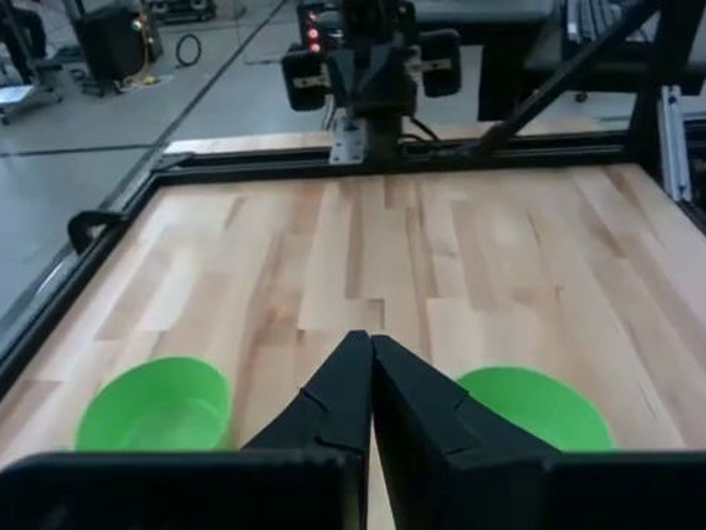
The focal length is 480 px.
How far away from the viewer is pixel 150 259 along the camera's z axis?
600 mm

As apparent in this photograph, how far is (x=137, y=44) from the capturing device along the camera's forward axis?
429.2 cm

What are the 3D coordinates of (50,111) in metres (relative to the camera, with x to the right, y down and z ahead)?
(-2.684, -1.365, 4.058)

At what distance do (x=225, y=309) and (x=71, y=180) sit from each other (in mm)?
3061

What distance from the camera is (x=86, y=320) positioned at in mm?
514

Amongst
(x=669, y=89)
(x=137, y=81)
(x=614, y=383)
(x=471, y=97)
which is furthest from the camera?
(x=137, y=81)

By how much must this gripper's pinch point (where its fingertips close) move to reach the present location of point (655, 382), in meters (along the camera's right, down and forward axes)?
(0.245, 0.076, 0.293)

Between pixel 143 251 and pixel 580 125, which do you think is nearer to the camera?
pixel 143 251

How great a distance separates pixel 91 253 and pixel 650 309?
64.0cm

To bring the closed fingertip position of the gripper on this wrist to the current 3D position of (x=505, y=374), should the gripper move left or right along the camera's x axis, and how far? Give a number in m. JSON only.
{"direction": "right", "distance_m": 0.113}

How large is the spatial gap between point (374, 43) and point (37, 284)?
88.47 inches

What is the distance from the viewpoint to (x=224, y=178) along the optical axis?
75.8 centimetres

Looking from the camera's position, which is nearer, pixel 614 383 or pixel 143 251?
pixel 614 383

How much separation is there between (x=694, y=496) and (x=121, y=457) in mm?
44

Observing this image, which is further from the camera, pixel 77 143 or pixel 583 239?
pixel 77 143

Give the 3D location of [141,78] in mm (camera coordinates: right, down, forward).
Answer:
(-2058, -1811, 4517)

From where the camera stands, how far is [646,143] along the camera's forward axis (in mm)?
701

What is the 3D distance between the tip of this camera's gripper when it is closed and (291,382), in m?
0.337

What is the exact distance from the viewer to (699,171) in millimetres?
734

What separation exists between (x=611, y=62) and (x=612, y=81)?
0.027 m

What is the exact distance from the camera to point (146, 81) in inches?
175.11

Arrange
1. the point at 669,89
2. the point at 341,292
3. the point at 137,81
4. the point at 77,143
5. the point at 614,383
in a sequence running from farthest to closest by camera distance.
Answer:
the point at 137,81
the point at 77,143
the point at 669,89
the point at 341,292
the point at 614,383

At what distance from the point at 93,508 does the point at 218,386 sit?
1.218 ft

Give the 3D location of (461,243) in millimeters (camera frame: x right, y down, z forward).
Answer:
(129, -26, 584)

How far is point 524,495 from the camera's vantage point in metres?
0.040

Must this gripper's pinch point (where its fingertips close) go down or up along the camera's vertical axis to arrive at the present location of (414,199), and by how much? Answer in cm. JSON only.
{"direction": "up", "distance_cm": 11.2}

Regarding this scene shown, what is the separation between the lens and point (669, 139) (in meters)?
0.649
